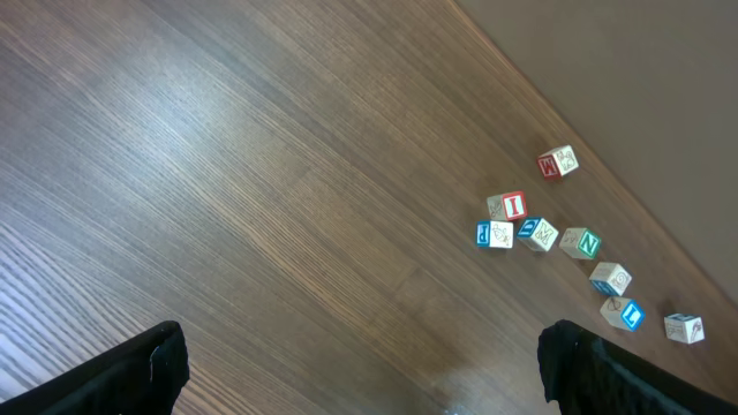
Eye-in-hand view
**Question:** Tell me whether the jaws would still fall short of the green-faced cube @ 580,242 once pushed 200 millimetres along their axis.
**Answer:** yes

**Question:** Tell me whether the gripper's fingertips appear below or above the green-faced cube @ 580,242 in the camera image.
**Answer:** below

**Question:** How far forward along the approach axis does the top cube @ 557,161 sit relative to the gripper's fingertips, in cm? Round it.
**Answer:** approx. 37 centimetres

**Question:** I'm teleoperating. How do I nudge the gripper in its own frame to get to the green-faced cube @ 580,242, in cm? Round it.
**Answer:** right by 26 centimetres, down by 17 centimetres, forward by 33 centimetres

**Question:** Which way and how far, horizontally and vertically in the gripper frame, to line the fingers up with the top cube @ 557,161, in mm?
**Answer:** right by 230 millimetres, down by 78 millimetres

